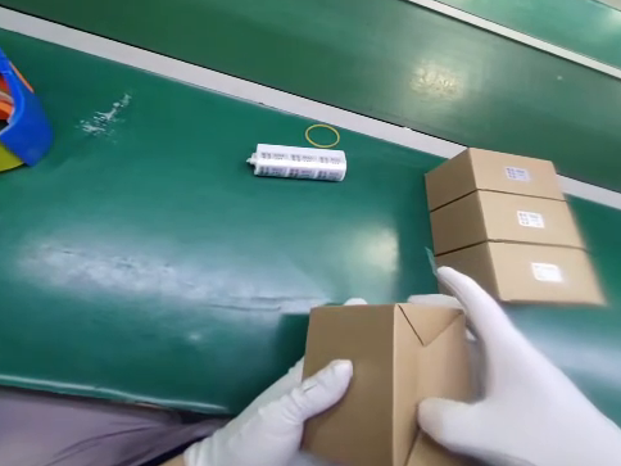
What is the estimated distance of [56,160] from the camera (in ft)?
1.33

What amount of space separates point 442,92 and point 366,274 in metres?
0.40

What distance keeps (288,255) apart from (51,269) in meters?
0.20

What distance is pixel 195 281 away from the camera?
0.40 meters

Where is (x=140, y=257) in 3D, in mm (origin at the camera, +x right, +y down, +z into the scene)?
(-152, 26, 394)

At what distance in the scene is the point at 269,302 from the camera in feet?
1.36

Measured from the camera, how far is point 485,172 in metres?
0.40

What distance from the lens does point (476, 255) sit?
0.39 meters

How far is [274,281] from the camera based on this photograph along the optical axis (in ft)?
1.37

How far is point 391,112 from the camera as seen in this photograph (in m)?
0.54

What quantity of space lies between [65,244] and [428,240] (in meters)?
0.37

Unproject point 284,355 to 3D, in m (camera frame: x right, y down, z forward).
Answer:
(-0.021, 0.144, 0.416)

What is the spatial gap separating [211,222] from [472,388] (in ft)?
0.93

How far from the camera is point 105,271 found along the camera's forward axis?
15.16 inches

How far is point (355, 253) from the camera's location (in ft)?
1.47

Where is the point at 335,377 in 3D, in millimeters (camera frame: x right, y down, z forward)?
(18, 116, 283)

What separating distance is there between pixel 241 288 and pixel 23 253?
0.610 ft
